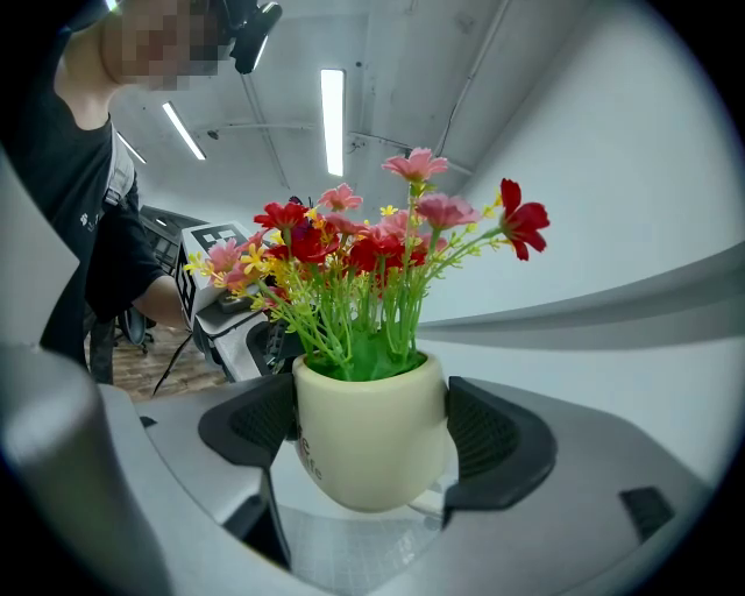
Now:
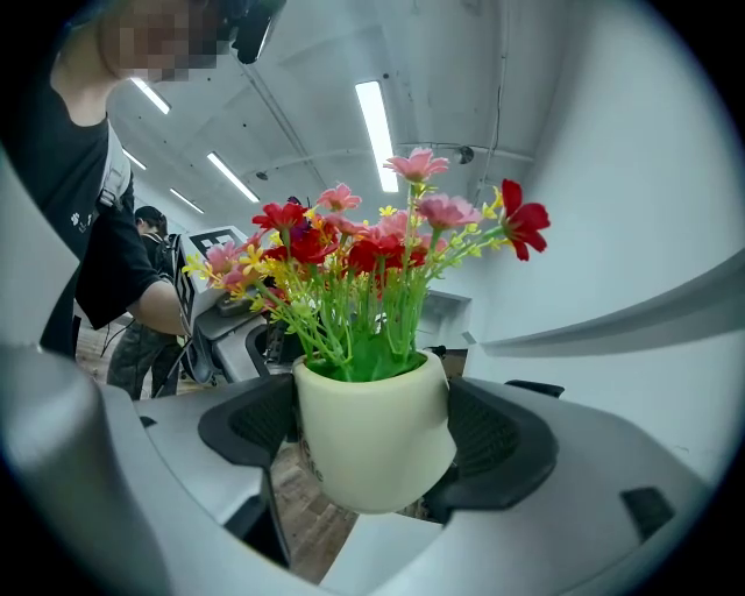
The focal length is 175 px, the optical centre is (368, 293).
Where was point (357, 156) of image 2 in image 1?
[310, 133]
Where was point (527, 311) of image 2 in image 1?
[434, 302]
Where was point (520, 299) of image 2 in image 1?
[431, 291]
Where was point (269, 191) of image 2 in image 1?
[218, 151]
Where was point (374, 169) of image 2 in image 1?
[323, 148]
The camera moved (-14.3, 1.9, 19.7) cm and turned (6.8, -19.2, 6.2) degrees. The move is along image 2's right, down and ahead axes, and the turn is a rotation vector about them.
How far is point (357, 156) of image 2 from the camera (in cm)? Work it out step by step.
In image 1: (310, 133)
Lens distortion: too large to triangulate
Depth by eye ≈ 212.0 cm
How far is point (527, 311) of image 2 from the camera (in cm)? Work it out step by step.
In image 1: (434, 302)
Lens distortion: too large to triangulate
Depth by eye ≈ 117.6 cm
